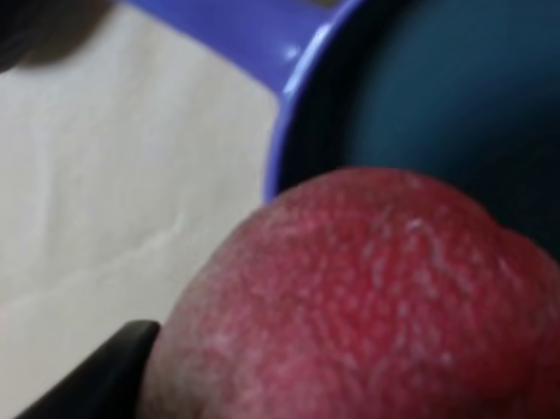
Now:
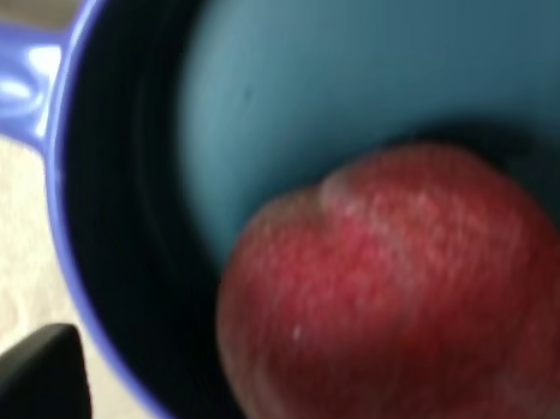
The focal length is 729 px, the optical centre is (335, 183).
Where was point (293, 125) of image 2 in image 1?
[439, 116]
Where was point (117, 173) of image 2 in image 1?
[306, 125]
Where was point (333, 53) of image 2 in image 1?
[488, 67]
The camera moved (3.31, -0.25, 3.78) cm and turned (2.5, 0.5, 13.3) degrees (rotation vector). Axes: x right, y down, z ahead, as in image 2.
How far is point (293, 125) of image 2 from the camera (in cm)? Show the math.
In image 1: (439, 116)
Lens distortion: small
With the camera's turn undone = (439, 116) rotated by (-2.5, -0.5, -13.3) degrees = (418, 126)
Shift in x = 418 - 293 = 125 px
Pixels from centre = 418 - 335 = 83 px
Depth = (focal length * move right - pixels from centre * move ahead) / shift = (729 * 3.31 - 83 * 3.78) / 125 = (2412.99 - 313.74) / 125 = 2099.25 / 125 = 16.8 cm
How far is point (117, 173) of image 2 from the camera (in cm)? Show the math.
In image 1: (306, 125)
Lens distortion: small
With the camera's turn undone = (306, 125) rotated by (-2.5, -0.5, -13.3) degrees = (291, 166)
Shift in x = 291 - 117 = 174 px
Pixels from centre = 291 - 335 = -44 px
Depth = (focal length * move right - pixels from centre * move ahead) / shift = (729 * 3.31 - (-44) * 3.78) / 174 = (2412.99 - (-166.32)) / 174 = 2579.31 / 174 = 14.8 cm
